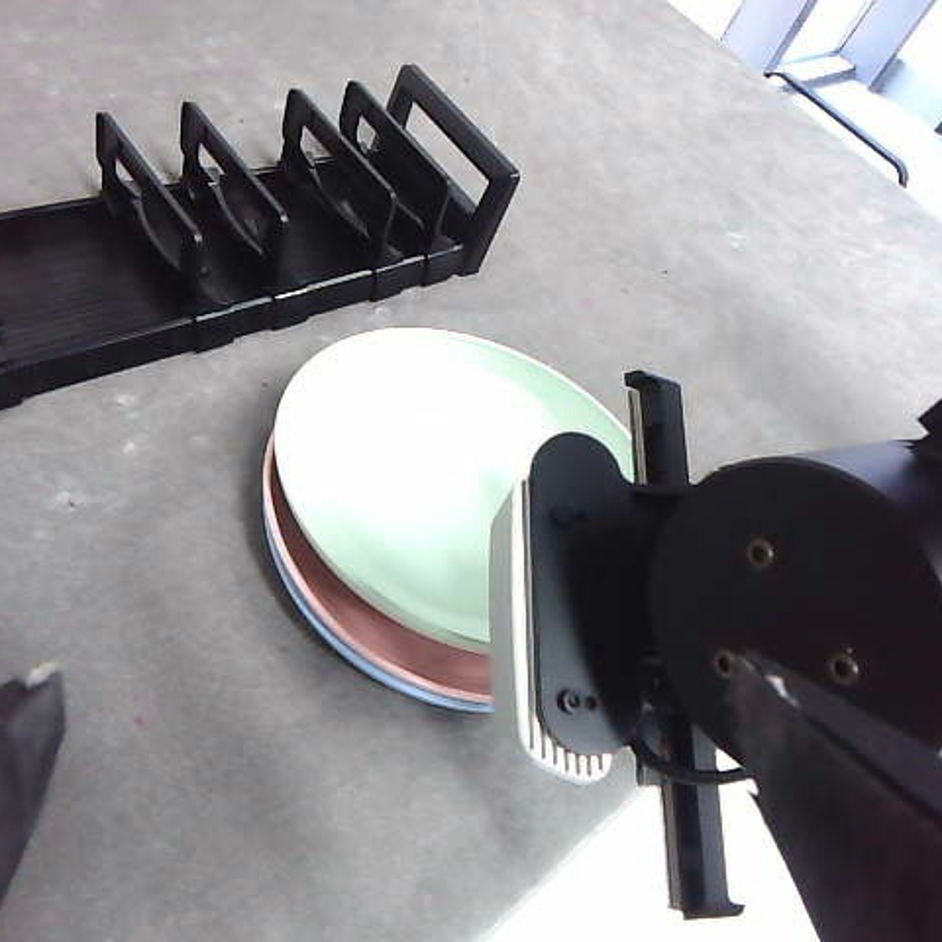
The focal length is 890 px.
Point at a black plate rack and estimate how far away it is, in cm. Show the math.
Position in the image: (53, 295)
Edges: (100, 113), (171, 356)
Apparent size = √((171 - 100)² + (356 - 113)²) = 253 px
Real size ≈ 13.3 cm
Distance from the camera = focal length × real size / apparent size = 890 × 13.3 / 253 = 46.8 cm
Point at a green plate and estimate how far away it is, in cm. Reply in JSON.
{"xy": [424, 473], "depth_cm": 45.0}
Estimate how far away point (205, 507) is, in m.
0.44
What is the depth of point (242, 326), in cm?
50.5
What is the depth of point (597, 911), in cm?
37.5
